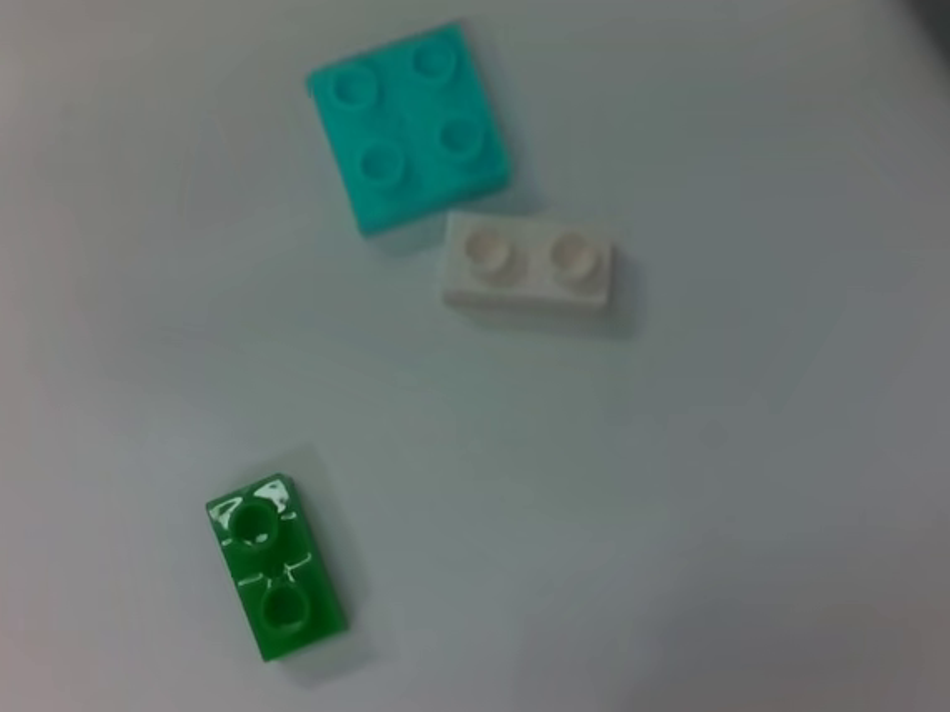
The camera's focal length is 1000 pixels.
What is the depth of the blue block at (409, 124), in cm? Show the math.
Real span ≈ 3.4 cm
Edges: (381, 46), (440, 209)
Span in pixels = √((440 - 381)² + (209 - 46)²) = 173 px
Depth = focal length · real span / span in pixels = 1000 · 3.4 / 173 = 19.7 cm
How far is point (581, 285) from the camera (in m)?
0.19
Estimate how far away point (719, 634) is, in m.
0.19
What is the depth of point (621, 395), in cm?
19.5
